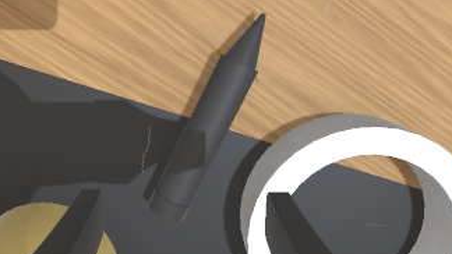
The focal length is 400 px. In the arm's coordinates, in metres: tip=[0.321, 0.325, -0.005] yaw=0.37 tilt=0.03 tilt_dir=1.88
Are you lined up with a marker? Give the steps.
Marker: pixel (208, 126)
Spot straight below the gripper: (184, 148)
Offset right in the image ≈ 0.011 m
Offset up in the image ≈ 0.011 m
Image right, in the arm's axes = (cos(yaw), sin(yaw)) = (cos(0.37), sin(0.37)) = (0.932, 0.362)
Image up, in the arm's axes = (-sin(yaw), cos(yaw)) = (-0.362, 0.932)
Move = offset right × image right + offset up × image up = 0.011 × (0.932, 0.362) + 0.011 × (-0.362, 0.932) = (0.006, 0.014) m
New position = tip + move = (0.321, 0.325) + (0.006, 0.014) = (0.327, 0.339) m
Length of the move = √(0.006² + 0.014²) = 0.015 m
Lined up (within 0.02 m)? 0.015 < 0.02, so yes
